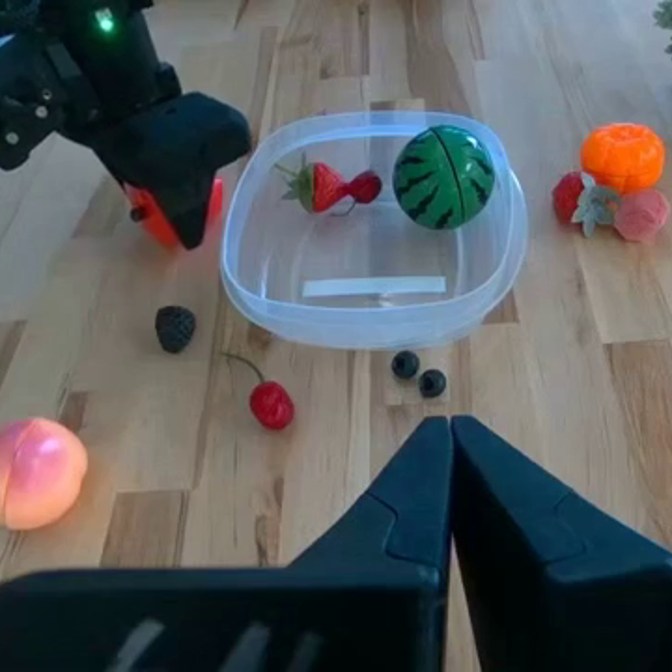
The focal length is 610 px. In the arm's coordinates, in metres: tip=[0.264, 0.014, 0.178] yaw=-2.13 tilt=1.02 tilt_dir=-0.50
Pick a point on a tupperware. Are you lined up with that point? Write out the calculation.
Tupperware: pixel (370, 236)
Going straight down, the gripper lands at: (461, 650)
Gap right in the picture ≈ -0.047 m
Gap up in the picture ≈ 0.252 m
Picture right, in the arm's axes = (cos(yaw), sin(yaw)) = (cos(-2.13), sin(-2.13)) = (-0.531, -0.848)
Picture up, in the arm's axes = (-sin(yaw), cos(yaw)) = (0.848, -0.531)
Move = gap right × picture right + gap up × picture up = -0.047 × (-0.531, -0.848) + 0.252 × (0.848, -0.531) = (0.239, -0.094) m
New position = tip + move = (0.264, 0.014) + (0.239, -0.094) = (0.503, -0.080) m
Distance to move = √(0.239² + (-0.094)²) = 0.257 m
Lined up (within 0.02 m)? 0.257 ≥ 0.02, so no
